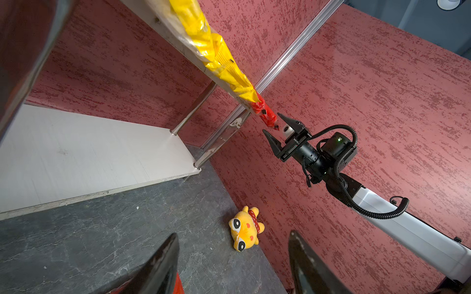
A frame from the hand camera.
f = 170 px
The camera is 355 millimetres above the floor.
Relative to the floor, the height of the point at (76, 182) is 67 millimetres.
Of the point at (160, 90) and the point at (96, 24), the point at (160, 90) is lower.
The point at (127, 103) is 72 millimetres above the floor.
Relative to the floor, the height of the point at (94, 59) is 151 millimetres.
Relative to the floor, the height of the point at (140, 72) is 181 millimetres.
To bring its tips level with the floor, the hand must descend 297 millimetres.
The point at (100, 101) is 46 millimetres above the floor.
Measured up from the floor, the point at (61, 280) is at 0 millimetres.
